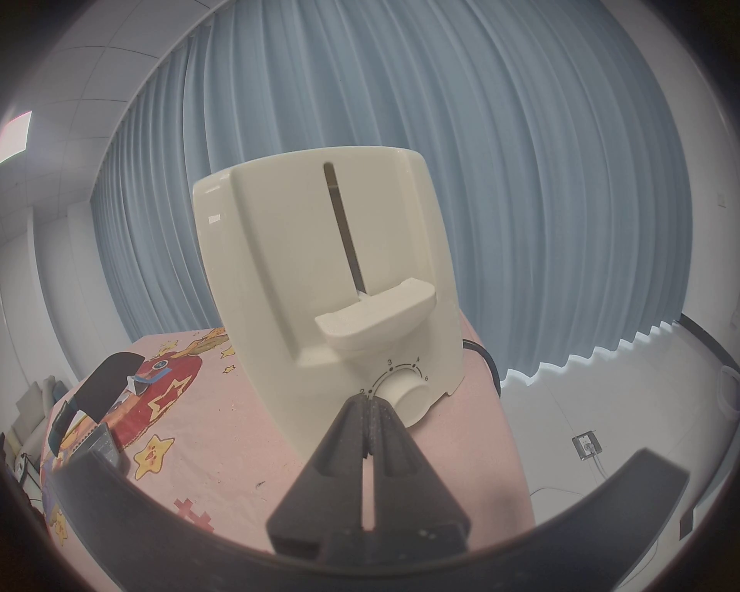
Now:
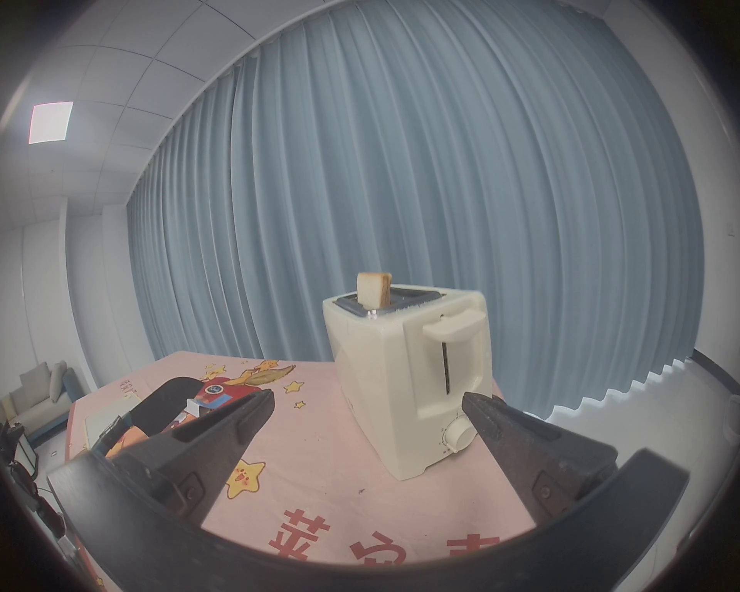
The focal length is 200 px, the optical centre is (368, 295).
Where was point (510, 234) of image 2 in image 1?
[485, 177]
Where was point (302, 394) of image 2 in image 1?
[235, 357]
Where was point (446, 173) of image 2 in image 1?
[412, 113]
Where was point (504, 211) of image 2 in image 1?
[478, 151]
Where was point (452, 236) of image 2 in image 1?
hidden
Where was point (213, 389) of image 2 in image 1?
[159, 365]
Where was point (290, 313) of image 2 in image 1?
hidden
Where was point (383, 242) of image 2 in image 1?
hidden
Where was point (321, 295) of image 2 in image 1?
hidden
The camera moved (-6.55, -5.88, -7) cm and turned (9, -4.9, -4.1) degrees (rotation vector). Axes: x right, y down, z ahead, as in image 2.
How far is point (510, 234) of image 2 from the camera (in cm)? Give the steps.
Same point in image 1: (485, 177)
Lens distortion: too large to triangulate
Depth ≈ 69.8 cm
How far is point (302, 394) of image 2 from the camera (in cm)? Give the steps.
Same point in image 1: (235, 357)
Lens distortion: too large to triangulate
Depth ≈ 32.8 cm
